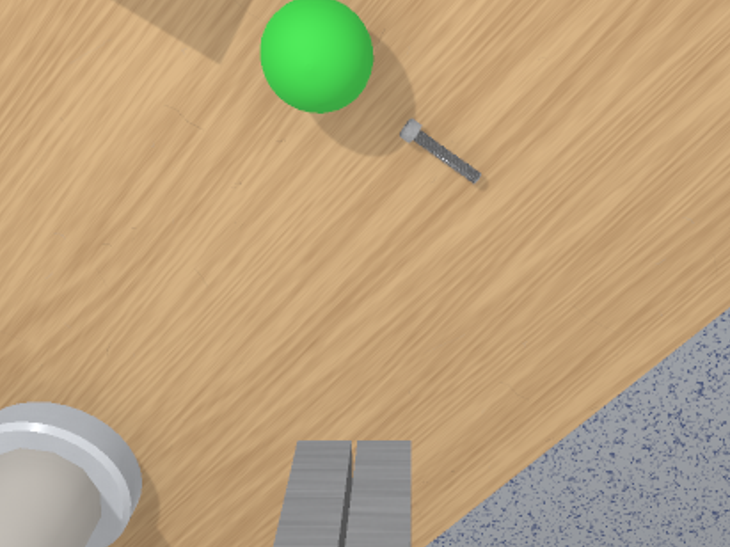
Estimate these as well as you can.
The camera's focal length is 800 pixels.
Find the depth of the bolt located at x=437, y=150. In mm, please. 335 millimeters.
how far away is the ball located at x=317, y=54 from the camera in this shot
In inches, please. Approximately 11.3 inches.
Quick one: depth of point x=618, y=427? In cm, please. 39.6 centimeters, roughly.
